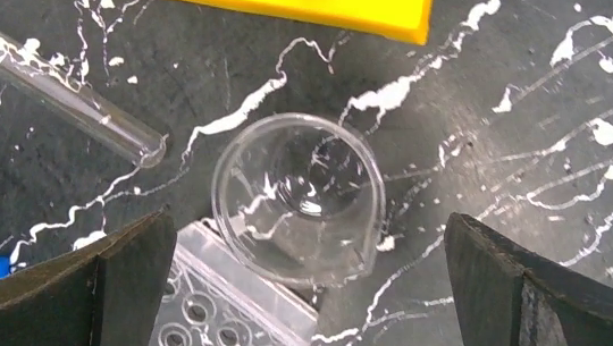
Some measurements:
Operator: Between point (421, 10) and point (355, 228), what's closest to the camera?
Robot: Point (421, 10), I think.
